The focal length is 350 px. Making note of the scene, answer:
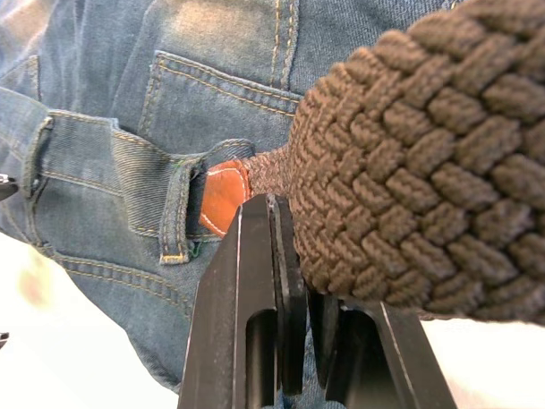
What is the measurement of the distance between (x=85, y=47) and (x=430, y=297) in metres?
0.254

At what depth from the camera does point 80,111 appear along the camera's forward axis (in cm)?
23.9

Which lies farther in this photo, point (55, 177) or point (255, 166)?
point (55, 177)

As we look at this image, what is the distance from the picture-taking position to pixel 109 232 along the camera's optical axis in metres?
0.190

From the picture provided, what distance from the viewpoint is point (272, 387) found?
0.064 metres

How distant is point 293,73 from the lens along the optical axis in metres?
0.154

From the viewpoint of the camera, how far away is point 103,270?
195mm

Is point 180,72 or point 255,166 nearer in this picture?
point 255,166

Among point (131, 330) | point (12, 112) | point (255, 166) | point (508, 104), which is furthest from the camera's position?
point (12, 112)

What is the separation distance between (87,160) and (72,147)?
0.052 ft

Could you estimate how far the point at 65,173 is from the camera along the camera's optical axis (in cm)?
22.0

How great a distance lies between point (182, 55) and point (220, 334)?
167 mm

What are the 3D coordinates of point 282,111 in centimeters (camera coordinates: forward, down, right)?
(15.5, -4.1, 0.4)

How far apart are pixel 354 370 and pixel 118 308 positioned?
160 mm

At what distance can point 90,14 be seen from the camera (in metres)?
0.220

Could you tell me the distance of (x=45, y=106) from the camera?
0.260 meters

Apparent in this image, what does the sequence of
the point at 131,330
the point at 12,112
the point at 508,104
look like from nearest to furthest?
the point at 508,104
the point at 131,330
the point at 12,112

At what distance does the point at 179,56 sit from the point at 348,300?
0.169m

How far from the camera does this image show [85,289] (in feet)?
0.675

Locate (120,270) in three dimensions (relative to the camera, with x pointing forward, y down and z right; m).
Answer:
(0.187, 0.035, -0.081)

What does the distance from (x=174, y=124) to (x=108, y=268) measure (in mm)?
86

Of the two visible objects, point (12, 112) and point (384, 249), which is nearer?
point (384, 249)

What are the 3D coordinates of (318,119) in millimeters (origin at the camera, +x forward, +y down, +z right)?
(66, -16, 8)
